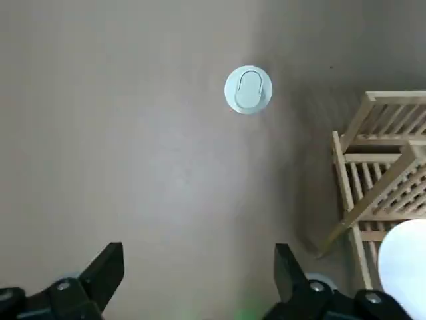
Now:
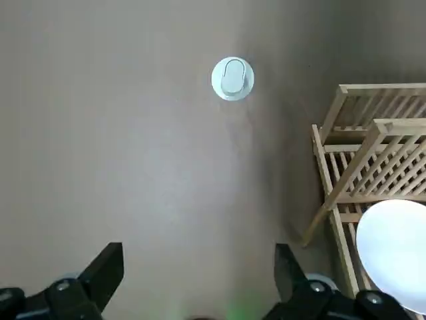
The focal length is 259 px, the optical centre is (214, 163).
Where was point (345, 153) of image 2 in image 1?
[368, 163]
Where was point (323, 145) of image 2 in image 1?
[344, 153]
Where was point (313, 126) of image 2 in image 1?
[334, 133]
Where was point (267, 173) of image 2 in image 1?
[282, 181]
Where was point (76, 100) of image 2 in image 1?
[85, 102]
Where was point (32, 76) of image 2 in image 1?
[40, 77]
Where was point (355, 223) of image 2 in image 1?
[377, 242]
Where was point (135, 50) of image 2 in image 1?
[145, 50]
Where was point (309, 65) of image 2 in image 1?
[332, 66]
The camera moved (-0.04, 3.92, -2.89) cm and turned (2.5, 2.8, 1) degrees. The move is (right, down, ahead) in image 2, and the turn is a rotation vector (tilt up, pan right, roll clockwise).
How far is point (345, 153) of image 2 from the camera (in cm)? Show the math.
In image 1: (368, 163)
Lens distortion: small
With the camera's turn undone = (368, 163) rotated by (-2.5, -2.8, -1) degrees = (352, 172)
Shift in y = 172 − 153 = 19 px
Pixels from centre = 172 − 163 = 9 px
Depth = (focal length × move down − pixels from centre × move ahead) / shift = (259 × 3.92 − 9 × (-2.89)) / 19 = (1015.28 − (-26.01)) / 19 = 1041.29 / 19 = 54.8 cm
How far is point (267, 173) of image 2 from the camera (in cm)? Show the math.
In image 1: (282, 181)
Lens distortion: small
With the camera's turn undone = (282, 181) rotated by (-2.5, -2.8, -1) degrees = (269, 191)
Shift in y = 191 − 173 = 18 px
Pixels from centre = 191 − 163 = 28 px
Depth = (focal length × move down − pixels from centre × move ahead) / shift = (259 × 3.92 − 28 × (-2.89)) / 18 = (1015.28 − (-80.92)) / 18 = 1096.2 / 18 = 60.9 cm
